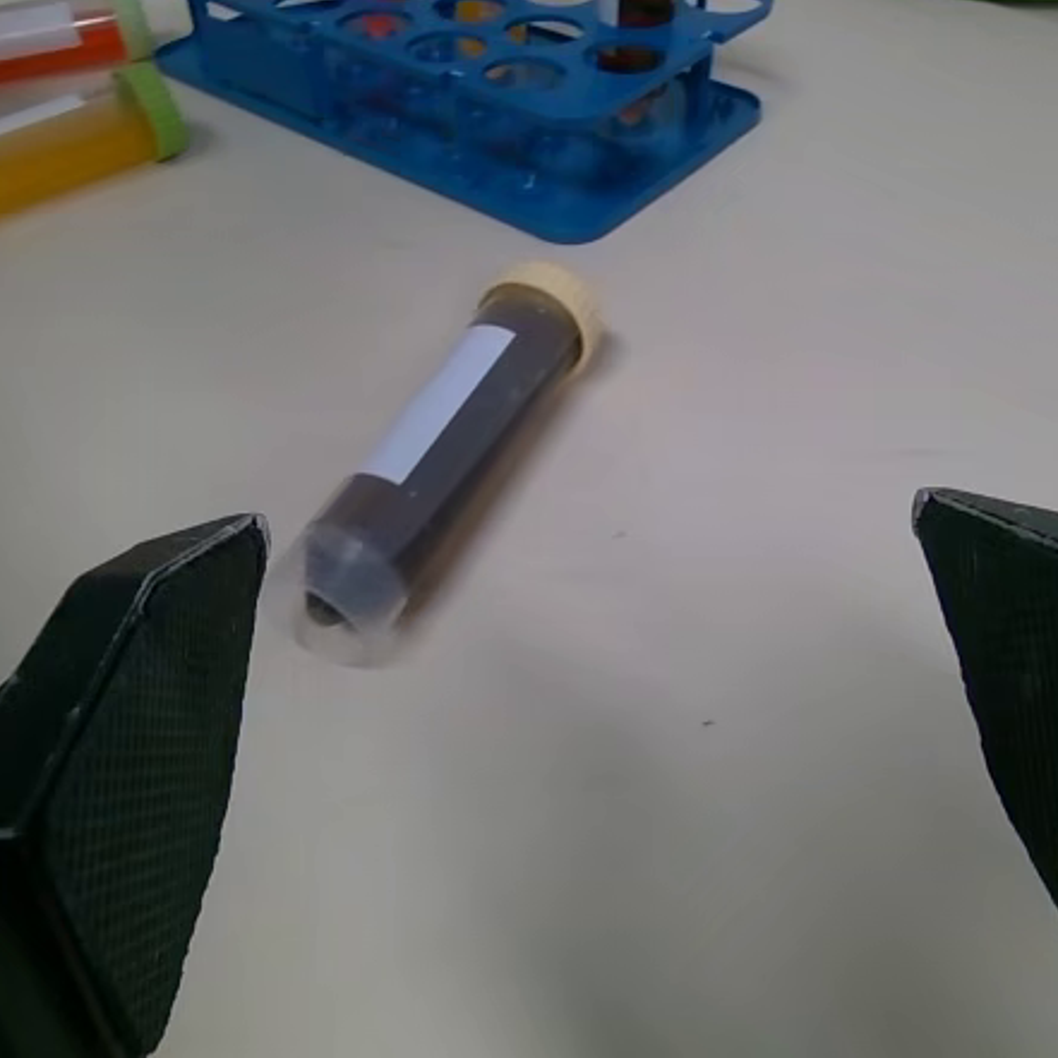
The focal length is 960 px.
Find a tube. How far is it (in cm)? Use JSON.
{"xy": [368, 555], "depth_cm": 19.1}
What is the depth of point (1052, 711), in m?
0.077
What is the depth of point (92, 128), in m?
0.332
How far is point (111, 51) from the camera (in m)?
0.410
